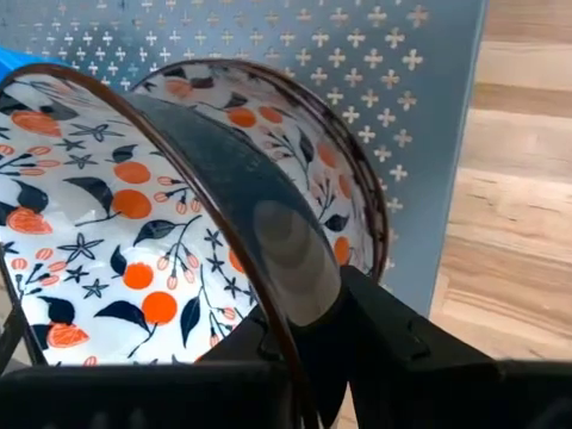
### Quick one: depth of the spot at x=105, y=171?
(A) 70.3 cm
(B) 14.7 cm
(C) 32.1 cm
(D) 6.7 cm
(B)

### How far away does the spot at x=7, y=180 sit from the point where this was shot?
(A) 21.6 cm
(B) 14.3 cm
(C) 9.4 cm
(D) 6.2 cm
(B)

### Next: depth of the spot at x=514, y=163 minus depth of the spot at x=296, y=312.
(A) 20.1 cm
(B) 37.0 cm
(A)

### What distance is there between the spot at x=514, y=163 and the mini bowl at x=126, y=240?
(A) 93.8 cm
(B) 13.7 cm
(C) 26.0 cm
(D) 49.4 cm
(C)

